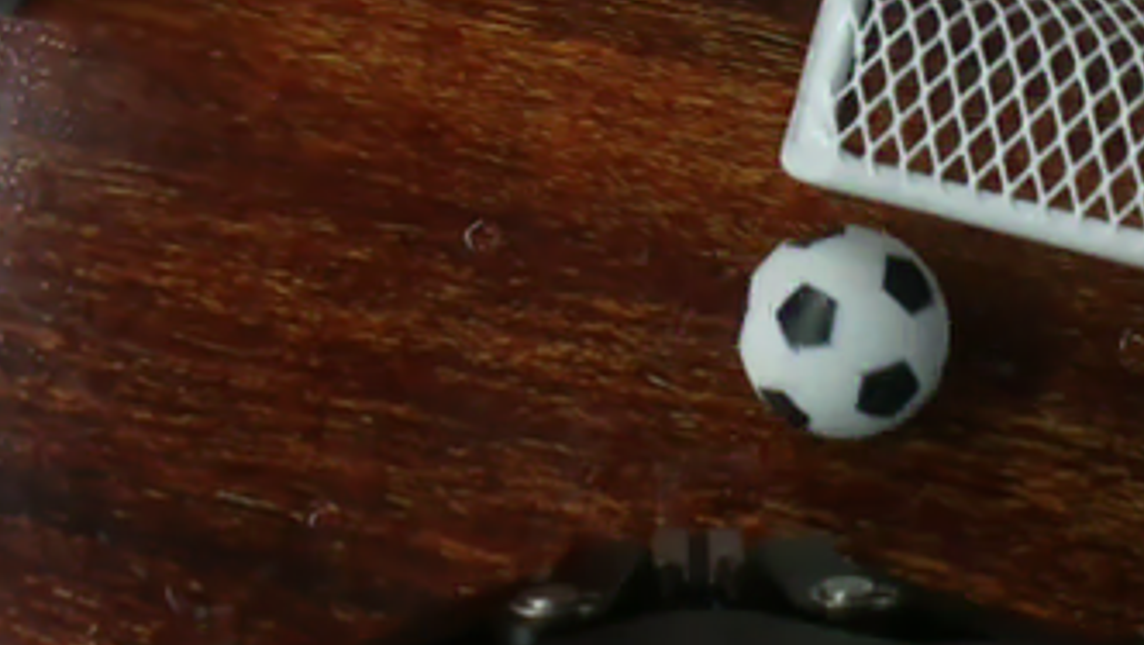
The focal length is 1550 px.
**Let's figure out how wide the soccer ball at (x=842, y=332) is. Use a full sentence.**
The soccer ball at (x=842, y=332) measures 33mm across.

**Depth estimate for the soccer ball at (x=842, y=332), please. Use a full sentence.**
The depth of the soccer ball at (x=842, y=332) is 247mm.

